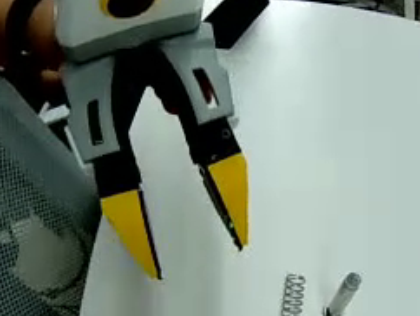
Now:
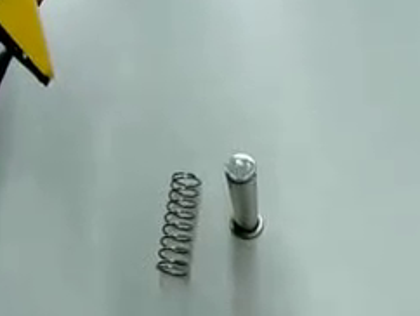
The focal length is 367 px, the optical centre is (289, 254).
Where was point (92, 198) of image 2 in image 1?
[223, 283]
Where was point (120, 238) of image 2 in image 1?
[247, 314]
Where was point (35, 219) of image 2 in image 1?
[172, 291]
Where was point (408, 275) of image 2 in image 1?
out of view
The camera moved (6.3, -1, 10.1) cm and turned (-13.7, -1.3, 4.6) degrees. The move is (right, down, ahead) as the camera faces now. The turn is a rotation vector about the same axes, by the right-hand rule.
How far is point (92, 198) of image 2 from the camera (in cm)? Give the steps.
Match in image 1: (223, 283)
Lens distortion: too large to triangulate
Depth ~ 18.3 cm
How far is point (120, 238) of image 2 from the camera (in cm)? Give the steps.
Match in image 1: (247, 314)
Lens distortion: too large to triangulate
Depth ~ 17.7 cm
